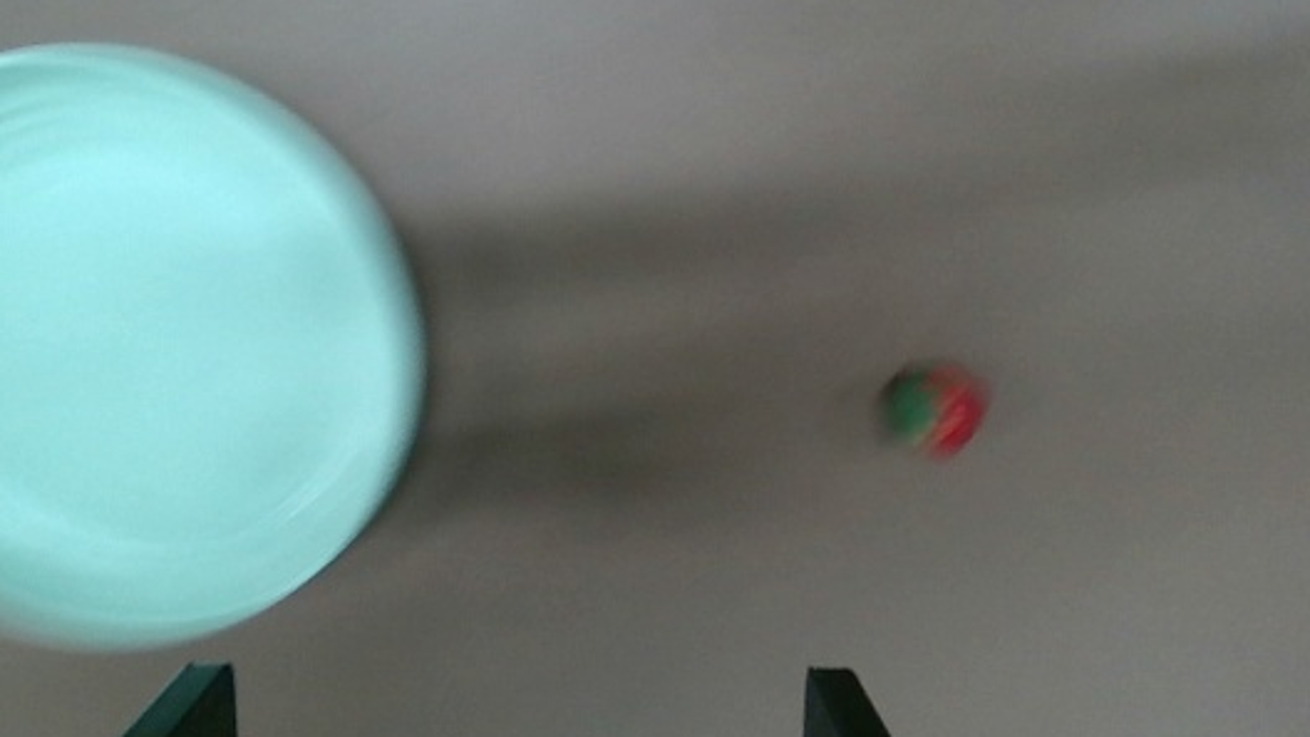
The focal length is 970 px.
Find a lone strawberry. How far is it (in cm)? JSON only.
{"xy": [934, 413], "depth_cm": 35.6}
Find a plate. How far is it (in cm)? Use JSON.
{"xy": [80, 353], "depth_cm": 33.3}
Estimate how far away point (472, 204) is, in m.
0.332
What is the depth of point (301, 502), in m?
0.342
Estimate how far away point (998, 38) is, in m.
0.328
